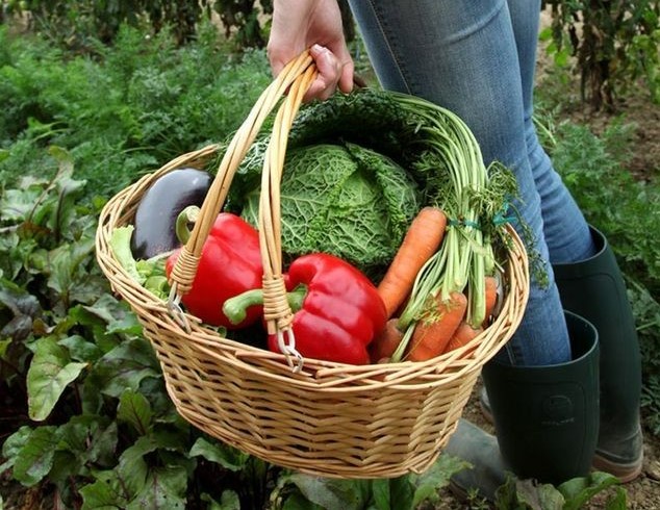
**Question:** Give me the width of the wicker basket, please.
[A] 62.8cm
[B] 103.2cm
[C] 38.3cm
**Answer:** [C]

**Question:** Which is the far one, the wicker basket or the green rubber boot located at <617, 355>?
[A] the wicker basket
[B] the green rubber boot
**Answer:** [B]

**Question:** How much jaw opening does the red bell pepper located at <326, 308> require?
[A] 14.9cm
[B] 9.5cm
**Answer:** [B]

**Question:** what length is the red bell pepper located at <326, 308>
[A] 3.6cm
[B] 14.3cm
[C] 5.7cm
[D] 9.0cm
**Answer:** [B]

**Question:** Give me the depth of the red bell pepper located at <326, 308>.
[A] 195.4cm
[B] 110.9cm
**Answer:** [B]

